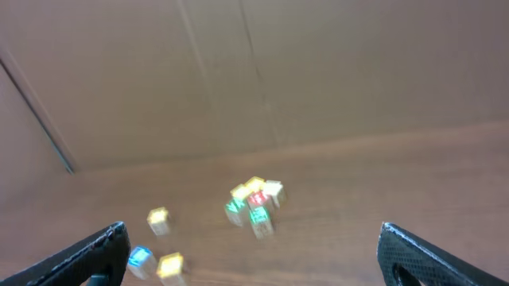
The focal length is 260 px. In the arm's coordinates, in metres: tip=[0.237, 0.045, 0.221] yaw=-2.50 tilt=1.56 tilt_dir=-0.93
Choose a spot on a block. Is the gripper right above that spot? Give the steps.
Block: pixel (141, 263)
Going straight down, the gripper lands: below the picture
Error right in the picture ≈ -0.233 m
Error up in the picture ≈ 0.206 m
Picture right, in the arm's axes = (cos(yaw), sin(yaw)) = (cos(-2.50), sin(-2.50)) = (-0.801, -0.598)
Picture up, in the arm's axes = (-sin(yaw), cos(yaw)) = (0.598, -0.801)
Move = error right × picture right + error up × picture up = -0.233 × (-0.801, -0.598) + 0.206 × (0.598, -0.801) = (0.310, -0.026) m
New position = tip + move = (0.237, 0.045) + (0.310, -0.026) = (0.547, 0.019) m
Distance to move = √(0.310² + (-0.026)²) = 0.311 m
Lined up (within 0.02 m)? 0.311 ≥ 0.02, so no
